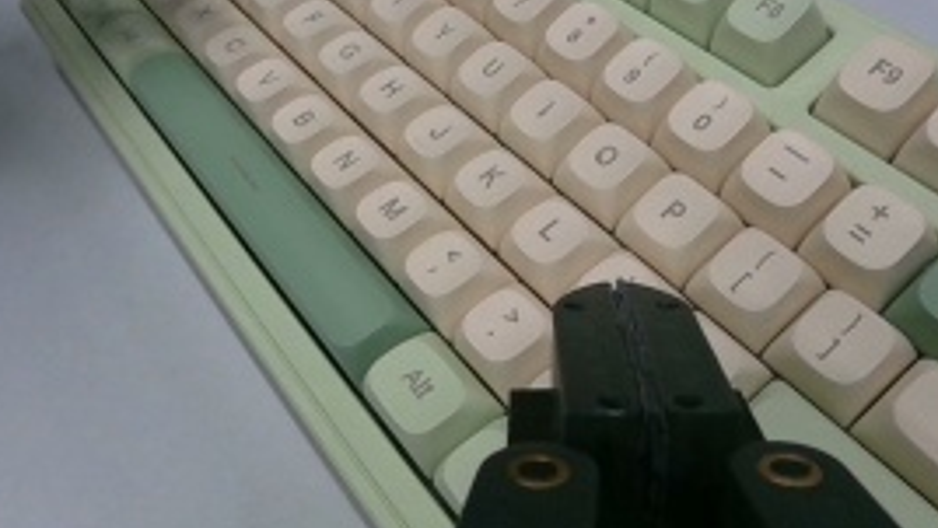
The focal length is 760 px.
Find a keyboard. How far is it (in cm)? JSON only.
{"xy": [470, 96], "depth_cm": 16.9}
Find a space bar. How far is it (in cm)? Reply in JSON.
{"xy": [344, 298], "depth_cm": 14.8}
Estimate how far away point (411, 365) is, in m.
0.14
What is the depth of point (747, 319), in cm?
12.9
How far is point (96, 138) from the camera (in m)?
0.23
